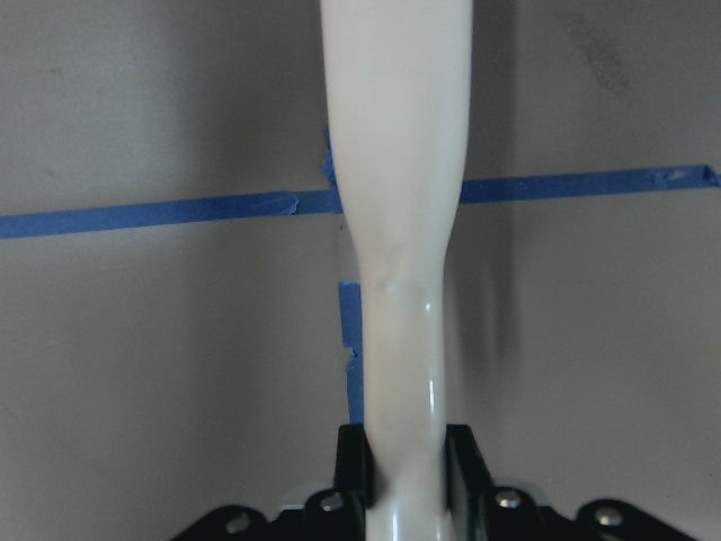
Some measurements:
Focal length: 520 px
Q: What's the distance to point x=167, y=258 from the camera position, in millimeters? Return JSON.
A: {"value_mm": 230}
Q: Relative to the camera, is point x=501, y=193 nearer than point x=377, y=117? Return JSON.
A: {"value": false}
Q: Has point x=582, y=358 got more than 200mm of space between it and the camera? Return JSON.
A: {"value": true}
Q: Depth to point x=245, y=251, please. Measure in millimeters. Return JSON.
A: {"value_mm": 229}
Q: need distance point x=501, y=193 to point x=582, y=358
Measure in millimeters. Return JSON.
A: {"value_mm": 92}
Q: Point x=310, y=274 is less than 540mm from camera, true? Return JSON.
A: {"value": true}
